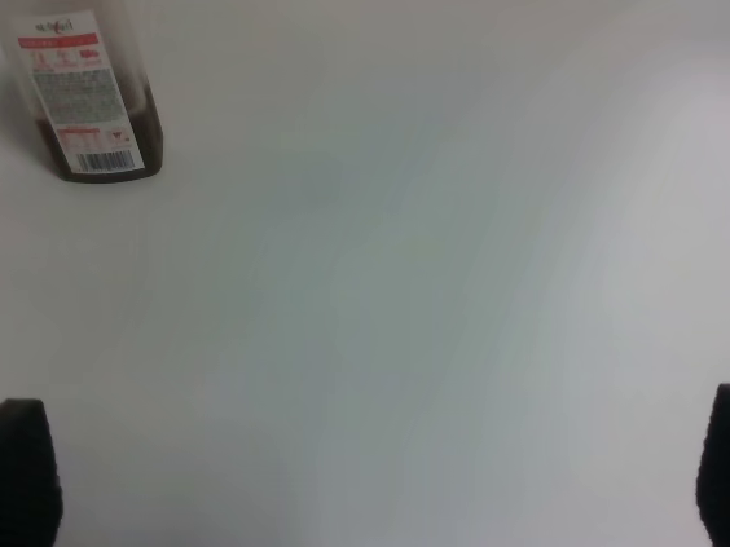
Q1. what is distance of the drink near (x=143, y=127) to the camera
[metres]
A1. Roughly 0.425m.

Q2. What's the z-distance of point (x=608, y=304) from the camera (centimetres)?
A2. Depth: 40.6cm.

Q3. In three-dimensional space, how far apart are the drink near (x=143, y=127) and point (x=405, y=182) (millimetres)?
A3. Best guess: 151mm.

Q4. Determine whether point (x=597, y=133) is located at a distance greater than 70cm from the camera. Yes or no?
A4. no

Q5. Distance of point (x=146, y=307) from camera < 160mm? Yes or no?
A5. no

